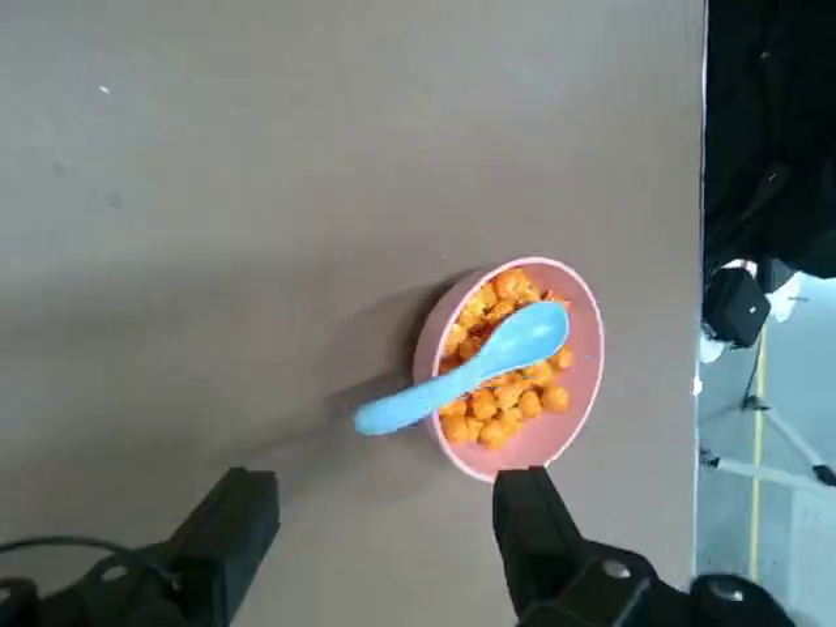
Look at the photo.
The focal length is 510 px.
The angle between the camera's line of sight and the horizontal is 55 deg.
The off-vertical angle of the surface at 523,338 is 82 deg.
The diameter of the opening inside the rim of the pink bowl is 12.8 cm.
